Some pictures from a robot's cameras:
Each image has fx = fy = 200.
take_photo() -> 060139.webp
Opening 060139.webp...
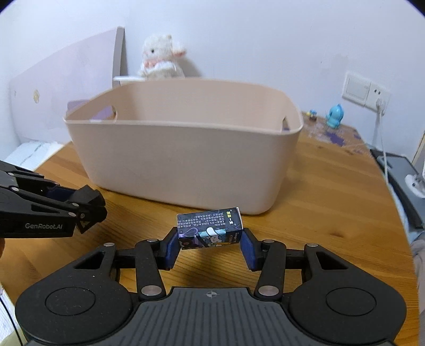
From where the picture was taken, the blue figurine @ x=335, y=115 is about 46.2 centimetres away.
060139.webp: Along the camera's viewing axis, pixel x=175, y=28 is 50.7 centimetres out.
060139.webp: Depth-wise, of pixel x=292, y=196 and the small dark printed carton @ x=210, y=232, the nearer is the small dark printed carton @ x=210, y=232.
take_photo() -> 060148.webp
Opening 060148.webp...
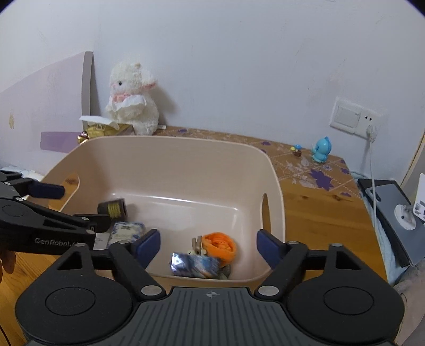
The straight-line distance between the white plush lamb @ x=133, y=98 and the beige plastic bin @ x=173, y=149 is 28.6 centimetres.
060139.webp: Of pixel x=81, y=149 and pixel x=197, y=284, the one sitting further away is pixel x=81, y=149.
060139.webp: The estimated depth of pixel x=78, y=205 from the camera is 14.8 centimetres.
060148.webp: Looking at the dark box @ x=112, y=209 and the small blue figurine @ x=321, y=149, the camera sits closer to the dark box.
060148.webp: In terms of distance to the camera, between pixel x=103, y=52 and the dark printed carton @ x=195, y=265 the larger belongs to pixel x=103, y=52.
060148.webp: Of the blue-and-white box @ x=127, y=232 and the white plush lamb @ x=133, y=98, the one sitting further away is the white plush lamb.
